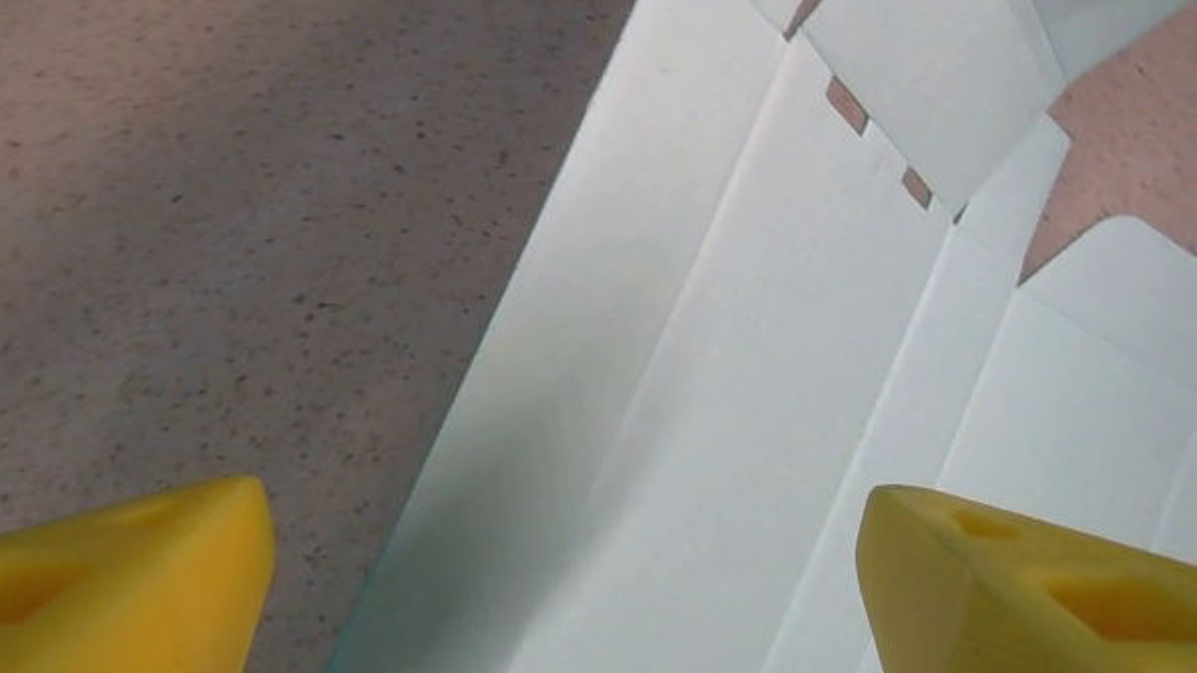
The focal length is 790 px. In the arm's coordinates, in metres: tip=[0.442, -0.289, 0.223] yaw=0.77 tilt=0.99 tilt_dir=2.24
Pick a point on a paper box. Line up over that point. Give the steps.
Paper box: at (740, 336)
Going straight down, the gripper lands at: (531, 561)
Gap right in the picture ≈ 0.042 m
Gap up in the picture ≈ 0.044 m
Picture right, in the arm's axes = (cos(yaw), sin(yaw)) = (cos(0.77), sin(0.77)) = (0.718, 0.696)
Picture up, in the arm's axes = (-sin(yaw), cos(yaw)) = (-0.696, 0.718)
Move = gap right × picture right + gap up × picture up = 0.042 × (0.718, 0.696) + 0.044 × (-0.696, 0.718) = (0.000, 0.061) m
New position = tip + move = (0.442, -0.289) + (0.000, 0.061) = (0.442, -0.228) m
Length of the move = √(0.000² + 0.061²) = 0.061 m
Lined up before moving (within 0.02 m)? 0.061 ≥ 0.02, so no
